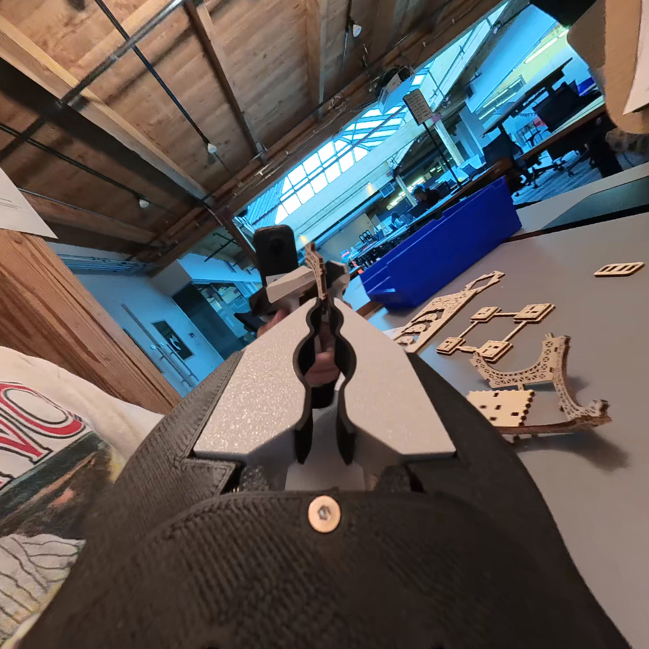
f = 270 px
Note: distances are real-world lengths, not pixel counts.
The estimated distance from pixel (42, 560) to pixel (478, 28) is 788.3 cm.
The distance from the camera to pixel (481, 257) is 52.1 cm.
The distance between the lens and pixel (42, 560) is 20.4 cm.
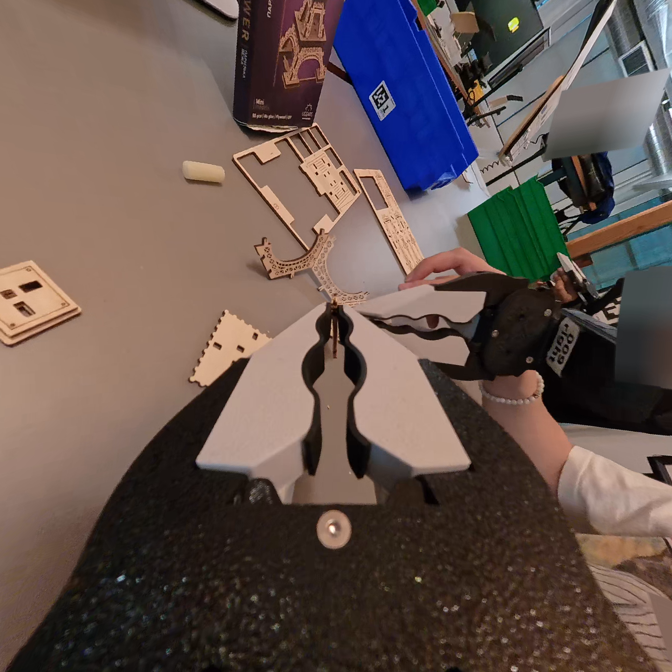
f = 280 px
The estimated distance from pixel (344, 151) to pixel (443, 446) is 39.2 cm.
The distance from the camera to pixel (344, 151) is 35.9 cm.
The distance between the lens and pixel (201, 262) is 16.8 cm.
